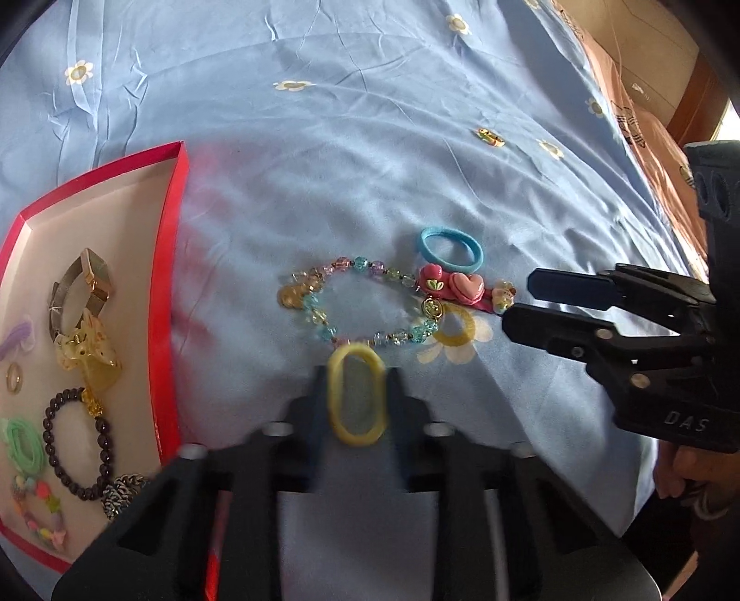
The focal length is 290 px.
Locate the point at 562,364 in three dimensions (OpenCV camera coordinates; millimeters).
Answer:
(118, 34, 130)

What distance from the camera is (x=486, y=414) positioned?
11.5 centimetres

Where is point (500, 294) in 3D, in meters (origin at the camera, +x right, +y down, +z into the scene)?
(0.081, -0.005, 0.146)

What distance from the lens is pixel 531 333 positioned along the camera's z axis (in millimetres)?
107

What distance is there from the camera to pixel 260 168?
0.184 metres

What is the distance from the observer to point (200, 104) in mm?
222

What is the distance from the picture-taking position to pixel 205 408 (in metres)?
0.107

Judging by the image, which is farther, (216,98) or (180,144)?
(216,98)

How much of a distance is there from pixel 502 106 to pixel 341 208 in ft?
1.214

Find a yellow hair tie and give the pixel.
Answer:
[356, 402]

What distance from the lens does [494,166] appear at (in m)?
0.196

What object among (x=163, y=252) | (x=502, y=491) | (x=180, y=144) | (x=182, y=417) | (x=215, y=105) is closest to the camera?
(x=502, y=491)

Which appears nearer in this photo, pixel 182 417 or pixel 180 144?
pixel 182 417

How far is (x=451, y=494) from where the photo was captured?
57 mm

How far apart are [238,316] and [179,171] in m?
0.121

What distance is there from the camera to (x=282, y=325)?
133 millimetres

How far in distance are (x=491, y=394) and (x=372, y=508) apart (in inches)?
2.95

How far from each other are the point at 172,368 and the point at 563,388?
0.203m
